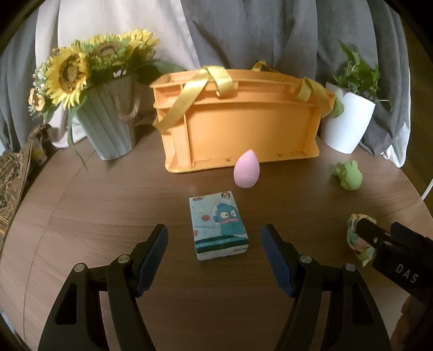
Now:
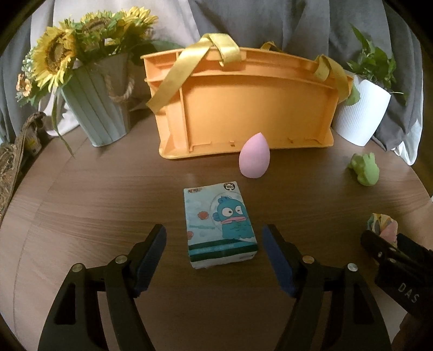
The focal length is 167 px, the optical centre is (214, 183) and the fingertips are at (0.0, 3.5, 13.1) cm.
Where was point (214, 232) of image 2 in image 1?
[214, 230]
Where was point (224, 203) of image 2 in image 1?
[221, 208]
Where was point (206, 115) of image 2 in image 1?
[206, 135]
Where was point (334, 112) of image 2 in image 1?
[318, 126]
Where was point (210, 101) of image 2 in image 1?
[209, 123]
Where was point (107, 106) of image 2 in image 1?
[116, 124]
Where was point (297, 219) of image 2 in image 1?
[283, 221]
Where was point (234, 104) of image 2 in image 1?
[229, 125]
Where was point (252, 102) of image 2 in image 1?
[244, 123]
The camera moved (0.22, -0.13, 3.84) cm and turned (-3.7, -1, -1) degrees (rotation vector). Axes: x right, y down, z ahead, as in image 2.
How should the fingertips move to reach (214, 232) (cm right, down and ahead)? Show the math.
Same point in image 1: (214, 230)
Lens distortion: small
Corrected for the turn = (214, 230) rotated by (3.7, 1, 1) degrees = (216, 219)
Shift in y = 219 - 232 = -13 px
Pixels from centre = 219 - 183 = 36 px
Depth = (focal length · move down - pixels from centre · move ahead) / shift = (167 · (-0.13) - 36 · 3.84) / (-13) = (-21.71 - 138.24) / (-13) = -159.95 / (-13) = 12.3 cm
Right of the camera = (x - centre x) · depth / focal length = (214 - 214) · 12.3 / 167 = 0.0 cm
Down from the camera = (y - centre y) · depth / focal length = (232 - 183) · 12.3 / 167 = 3.6 cm
From the fingertips = (right, down, depth) - fingertips = (0.0, 3.6, 12.3) - (0.0, 3.5, 13.1) = (0.0, 0.1, -0.8) cm
Between the fingers? yes
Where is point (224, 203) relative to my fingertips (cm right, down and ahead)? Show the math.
Same point in image 1: (221, 208)
Lens distortion: small
Corrected for the turn = (221, 208) rotated by (3.7, 1, 1) degrees = (224, 197)
Shift in y = 197 - 203 = -6 px, too small to triangulate
Depth ≈ 14.1 cm
Right of the camera = (x - centre x) · depth / focal length = (224 - 214) · 14.1 / 167 = 0.8 cm
Down from the camera = (y - centre y) · depth / focal length = (203 - 183) · 14.1 / 167 = 1.7 cm
From the fingertips = (right, down, depth) - fingertips = (0.8, 1.7, 14.1) - (0.0, 3.5, 13.1) = (0.8, -1.8, 1.0) cm
Between the fingers? maybe
